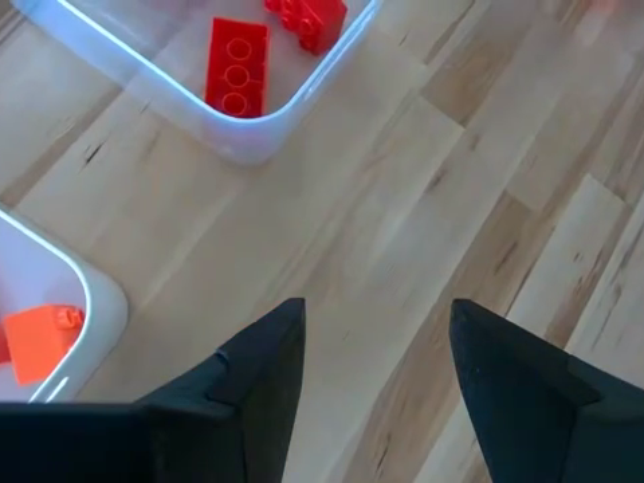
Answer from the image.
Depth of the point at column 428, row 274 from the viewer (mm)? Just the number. 260
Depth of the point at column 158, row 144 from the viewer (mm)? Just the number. 251
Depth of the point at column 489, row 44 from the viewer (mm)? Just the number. 291
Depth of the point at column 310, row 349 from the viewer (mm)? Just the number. 244
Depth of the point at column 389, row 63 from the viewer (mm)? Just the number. 278
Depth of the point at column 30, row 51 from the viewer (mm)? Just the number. 250
